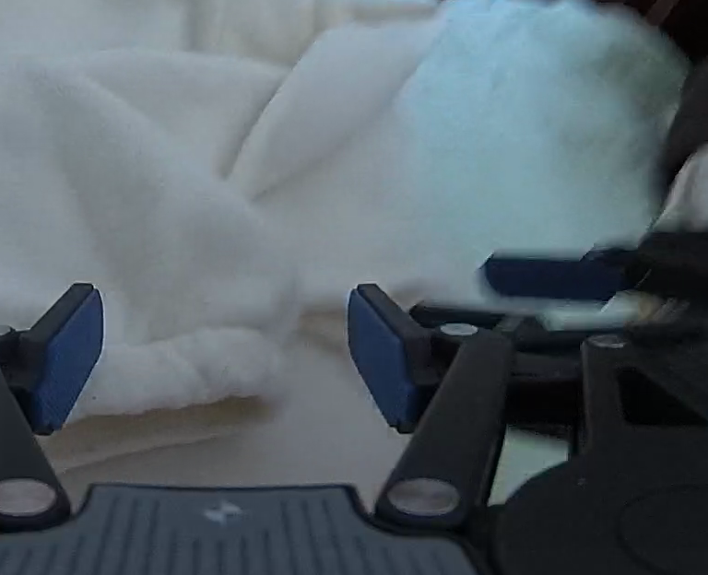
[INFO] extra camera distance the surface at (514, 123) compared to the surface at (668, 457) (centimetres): 41.0
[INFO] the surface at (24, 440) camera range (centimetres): 7.3
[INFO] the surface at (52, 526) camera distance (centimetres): 6.1
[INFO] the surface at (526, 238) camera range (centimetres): 41.0
